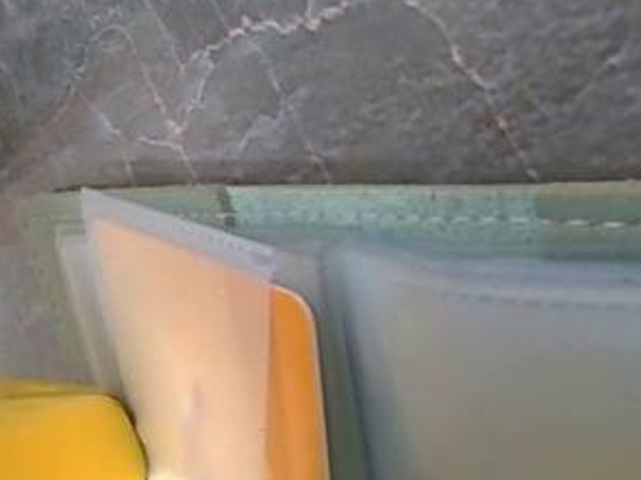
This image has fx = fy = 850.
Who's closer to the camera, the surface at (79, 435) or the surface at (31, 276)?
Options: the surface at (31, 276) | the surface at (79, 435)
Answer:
the surface at (79, 435)
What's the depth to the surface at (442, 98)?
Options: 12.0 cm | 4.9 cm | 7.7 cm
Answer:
7.7 cm
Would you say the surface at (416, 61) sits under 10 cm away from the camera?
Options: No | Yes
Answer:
Yes
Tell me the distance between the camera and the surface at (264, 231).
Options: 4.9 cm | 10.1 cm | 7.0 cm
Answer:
10.1 cm
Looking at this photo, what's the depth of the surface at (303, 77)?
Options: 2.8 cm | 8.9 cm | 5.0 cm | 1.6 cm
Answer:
8.9 cm
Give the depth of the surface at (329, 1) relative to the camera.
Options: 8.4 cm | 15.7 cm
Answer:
8.4 cm
